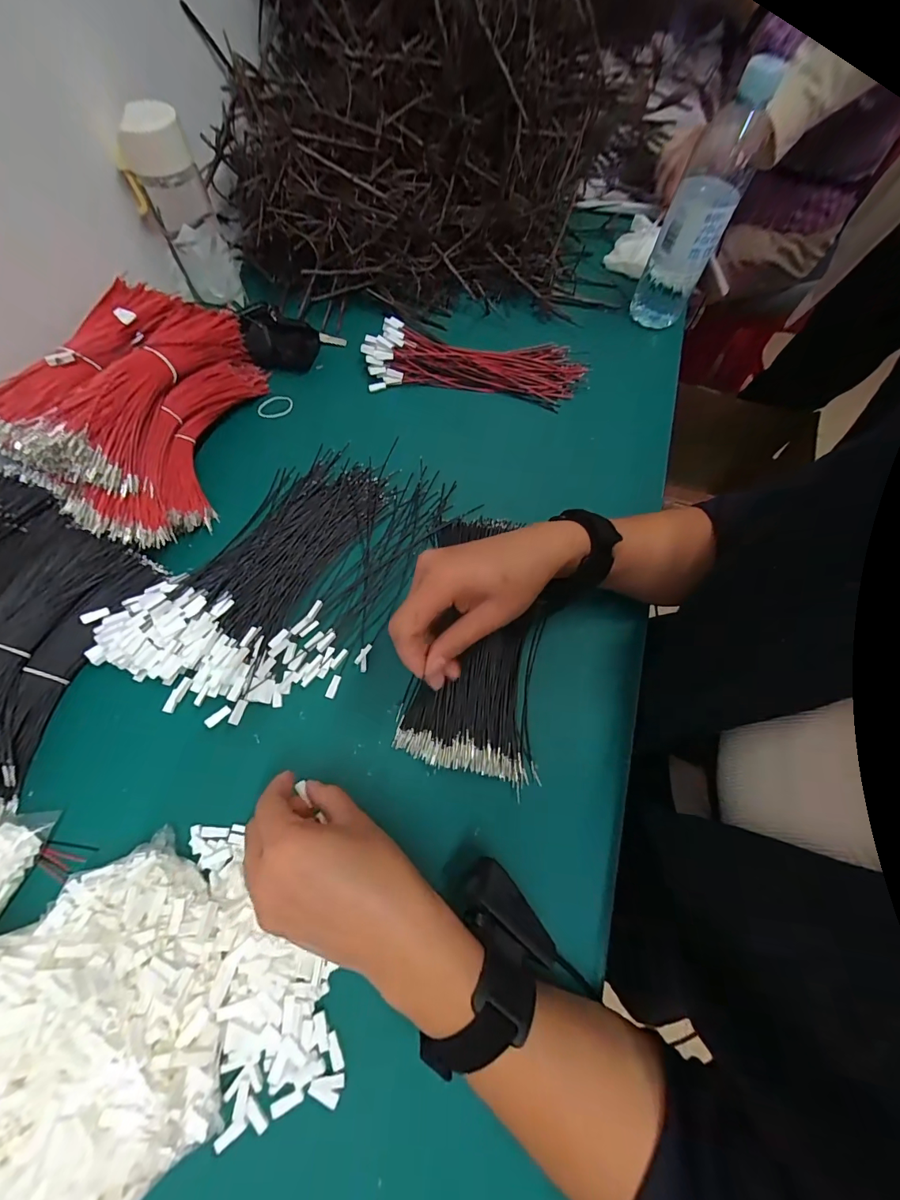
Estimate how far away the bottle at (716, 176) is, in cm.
48.0
